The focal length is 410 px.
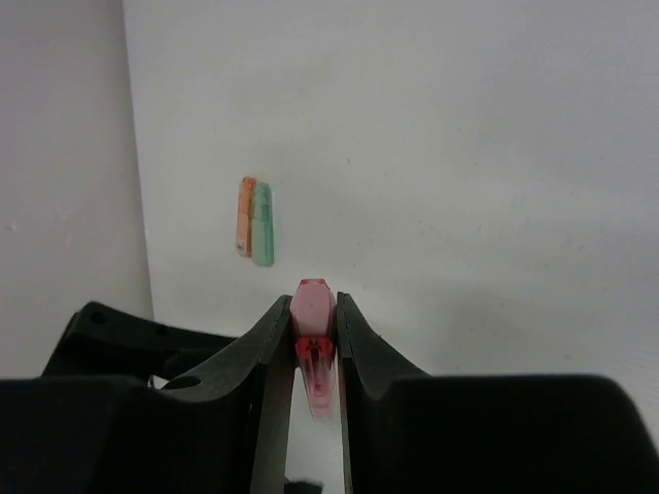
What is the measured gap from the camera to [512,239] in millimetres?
241

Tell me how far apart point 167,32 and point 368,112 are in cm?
34.6

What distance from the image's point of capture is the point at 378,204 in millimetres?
308

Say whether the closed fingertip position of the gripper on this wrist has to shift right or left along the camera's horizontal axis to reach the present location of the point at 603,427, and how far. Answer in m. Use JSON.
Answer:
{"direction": "right", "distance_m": 0.026}

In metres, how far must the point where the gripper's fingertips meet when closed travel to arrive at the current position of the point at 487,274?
0.149

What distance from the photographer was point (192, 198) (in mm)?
521

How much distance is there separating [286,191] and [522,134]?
0.217m

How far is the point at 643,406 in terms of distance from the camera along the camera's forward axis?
0.680 feet

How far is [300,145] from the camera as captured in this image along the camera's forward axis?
36.0 cm

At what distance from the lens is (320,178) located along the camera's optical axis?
347 millimetres

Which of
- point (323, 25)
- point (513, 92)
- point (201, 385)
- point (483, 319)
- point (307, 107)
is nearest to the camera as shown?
point (201, 385)

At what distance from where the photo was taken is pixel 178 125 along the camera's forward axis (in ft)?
1.690

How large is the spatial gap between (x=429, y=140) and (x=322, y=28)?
13.4 centimetres

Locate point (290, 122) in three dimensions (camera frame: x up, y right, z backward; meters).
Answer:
(0.113, -0.036, -0.362)

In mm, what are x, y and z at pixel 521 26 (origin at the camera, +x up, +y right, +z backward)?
(121, 103, -218)

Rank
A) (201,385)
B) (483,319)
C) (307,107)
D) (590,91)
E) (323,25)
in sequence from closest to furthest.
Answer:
(201,385)
(590,91)
(483,319)
(323,25)
(307,107)

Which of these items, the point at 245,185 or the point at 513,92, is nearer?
the point at 513,92

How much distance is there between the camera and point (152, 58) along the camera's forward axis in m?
0.536

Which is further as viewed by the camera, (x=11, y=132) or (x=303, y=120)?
(x=11, y=132)

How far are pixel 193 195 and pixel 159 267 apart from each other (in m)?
0.183

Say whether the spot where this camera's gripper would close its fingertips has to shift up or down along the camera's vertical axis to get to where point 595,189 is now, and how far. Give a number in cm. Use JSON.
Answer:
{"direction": "up", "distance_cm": 5.0}

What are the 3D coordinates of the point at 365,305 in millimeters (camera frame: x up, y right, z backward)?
(-45, 28, -336)

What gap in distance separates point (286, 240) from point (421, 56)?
0.204m

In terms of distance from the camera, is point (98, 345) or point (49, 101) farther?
point (49, 101)

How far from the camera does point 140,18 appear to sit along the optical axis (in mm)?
544

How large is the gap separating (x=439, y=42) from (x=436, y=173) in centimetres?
8.1

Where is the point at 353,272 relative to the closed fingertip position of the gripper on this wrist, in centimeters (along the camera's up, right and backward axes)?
(0.1, 2.4, -19.0)
